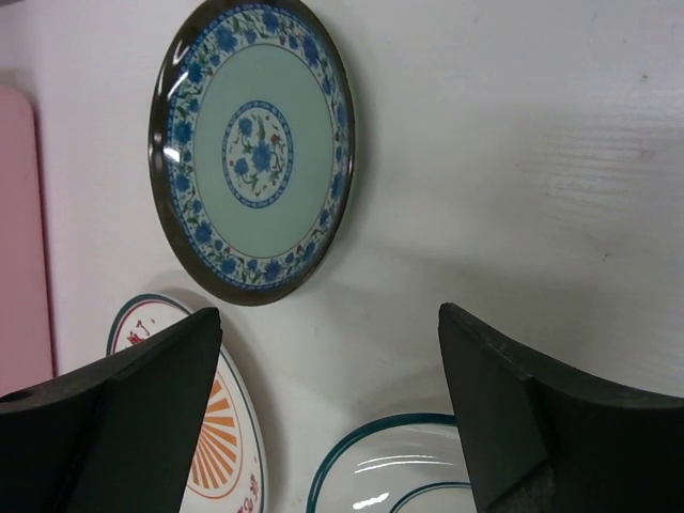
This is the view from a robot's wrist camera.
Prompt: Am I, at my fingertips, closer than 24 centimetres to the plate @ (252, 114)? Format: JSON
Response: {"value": true}

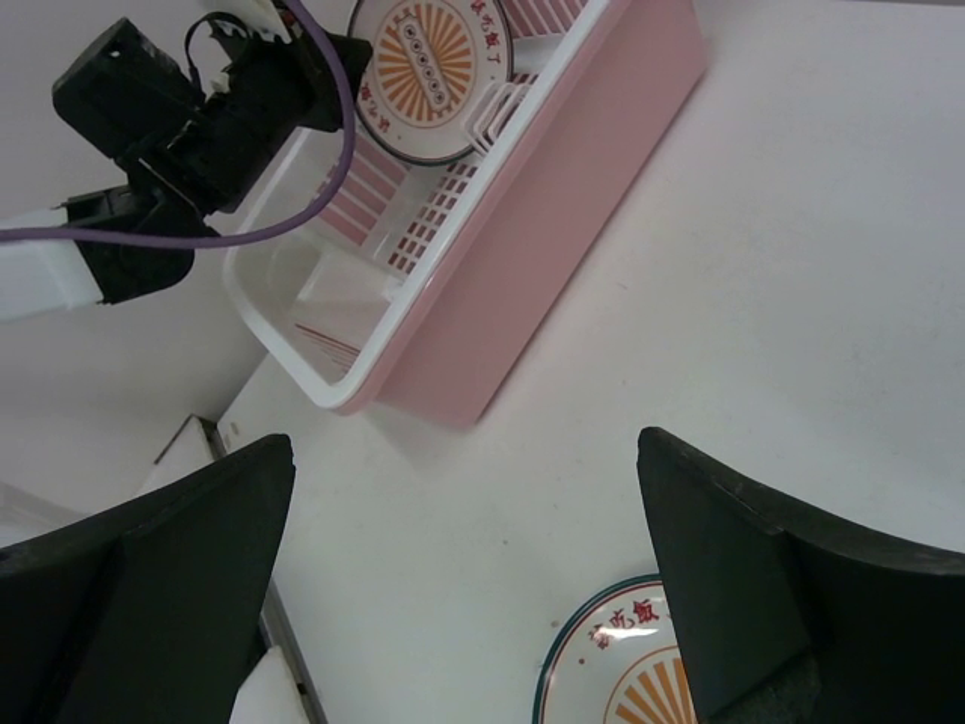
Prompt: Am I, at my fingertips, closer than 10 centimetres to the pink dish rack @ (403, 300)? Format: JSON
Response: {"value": false}

